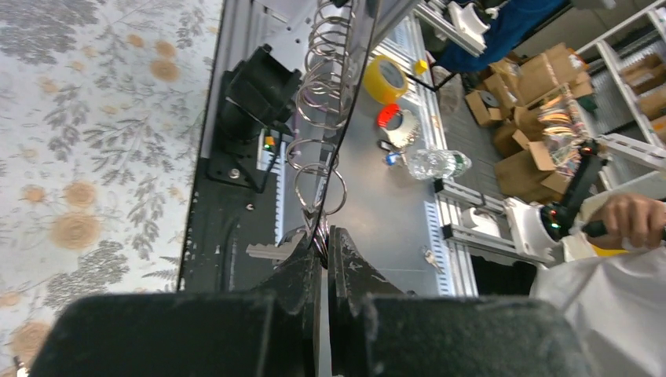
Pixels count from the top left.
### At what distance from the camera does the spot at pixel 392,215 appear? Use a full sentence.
The depth of the spot at pixel 392,215 is 650 millimetres.

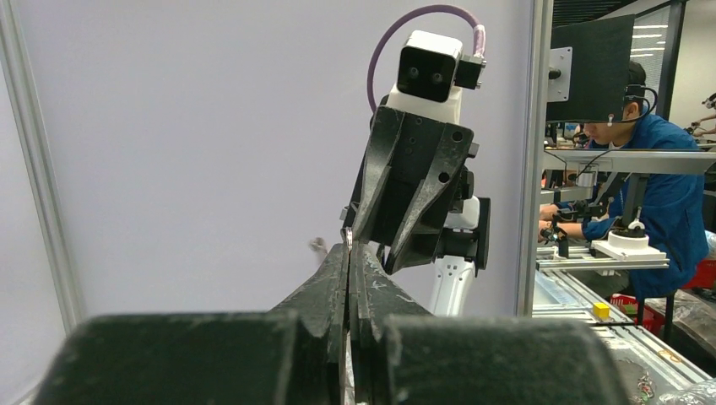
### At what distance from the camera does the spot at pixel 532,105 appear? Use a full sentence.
The depth of the spot at pixel 532,105 is 703 millimetres.

